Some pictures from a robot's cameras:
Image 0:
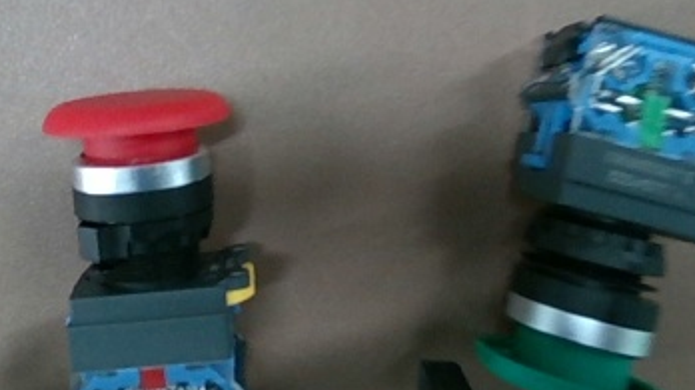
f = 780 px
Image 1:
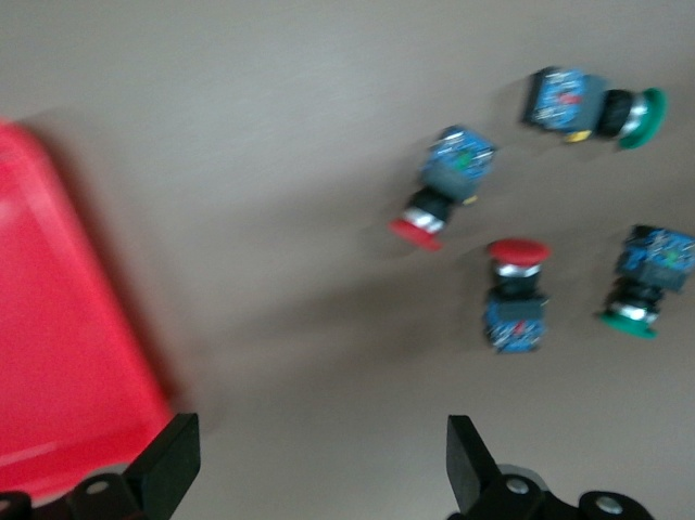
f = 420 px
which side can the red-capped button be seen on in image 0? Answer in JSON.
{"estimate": "left"}

